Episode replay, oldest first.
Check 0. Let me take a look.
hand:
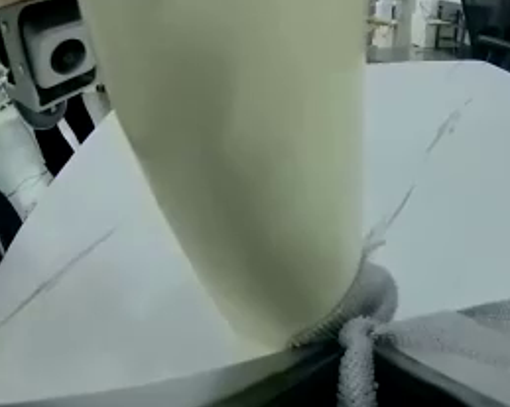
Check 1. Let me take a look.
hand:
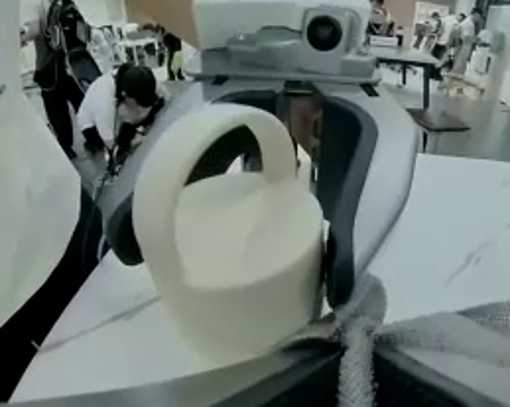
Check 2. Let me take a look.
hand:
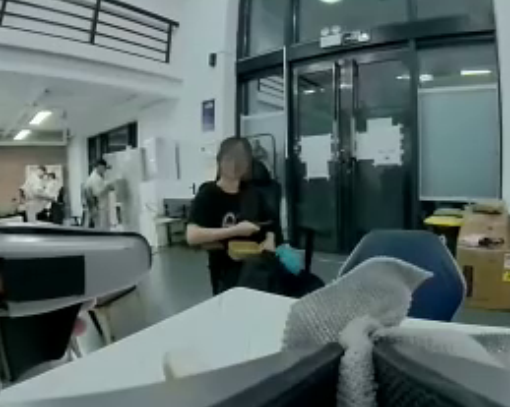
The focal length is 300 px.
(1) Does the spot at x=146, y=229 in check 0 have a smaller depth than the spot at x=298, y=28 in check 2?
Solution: Yes.
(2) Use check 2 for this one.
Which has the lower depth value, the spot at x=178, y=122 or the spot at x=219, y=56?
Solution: The spot at x=219, y=56.
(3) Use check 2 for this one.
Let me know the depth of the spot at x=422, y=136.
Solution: 272.5 centimetres.
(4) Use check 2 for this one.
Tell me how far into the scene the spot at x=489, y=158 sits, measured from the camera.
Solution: 227.1 centimetres.
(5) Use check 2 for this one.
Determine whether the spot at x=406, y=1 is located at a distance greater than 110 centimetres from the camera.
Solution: Yes.
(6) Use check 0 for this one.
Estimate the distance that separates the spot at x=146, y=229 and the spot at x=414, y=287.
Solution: 19.0 centimetres.
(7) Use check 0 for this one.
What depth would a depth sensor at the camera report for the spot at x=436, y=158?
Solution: 23.0 centimetres.
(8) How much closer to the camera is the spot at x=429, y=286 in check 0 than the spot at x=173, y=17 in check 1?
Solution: 14.6 centimetres.
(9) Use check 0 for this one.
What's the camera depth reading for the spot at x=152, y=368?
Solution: 14.5 centimetres.
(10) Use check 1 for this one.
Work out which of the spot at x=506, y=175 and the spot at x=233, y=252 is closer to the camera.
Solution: The spot at x=233, y=252.
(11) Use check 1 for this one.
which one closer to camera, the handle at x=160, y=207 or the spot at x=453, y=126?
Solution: The handle at x=160, y=207.
